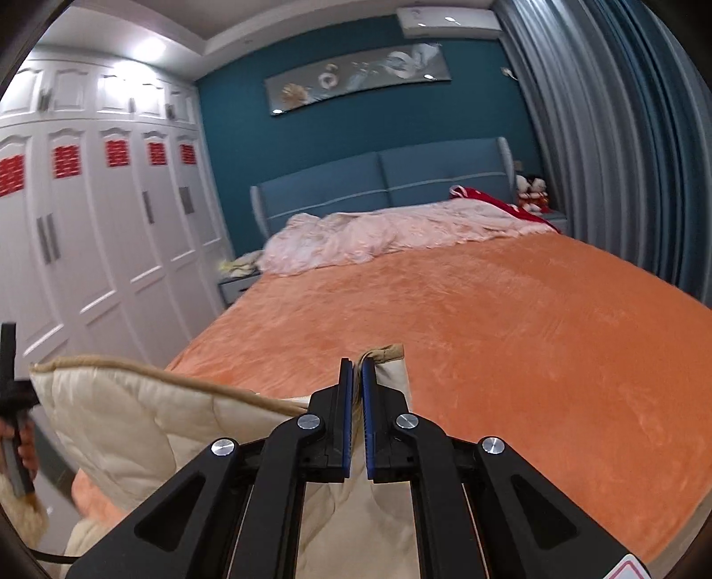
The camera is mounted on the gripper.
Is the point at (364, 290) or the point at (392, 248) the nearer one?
The point at (364, 290)
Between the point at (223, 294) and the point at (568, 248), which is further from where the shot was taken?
The point at (223, 294)
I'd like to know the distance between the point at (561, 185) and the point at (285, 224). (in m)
2.15 meters
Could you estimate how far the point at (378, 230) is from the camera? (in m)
1.48 meters
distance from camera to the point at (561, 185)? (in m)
1.56 meters
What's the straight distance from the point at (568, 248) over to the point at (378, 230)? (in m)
0.99 meters
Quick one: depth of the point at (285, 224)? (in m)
1.89 meters
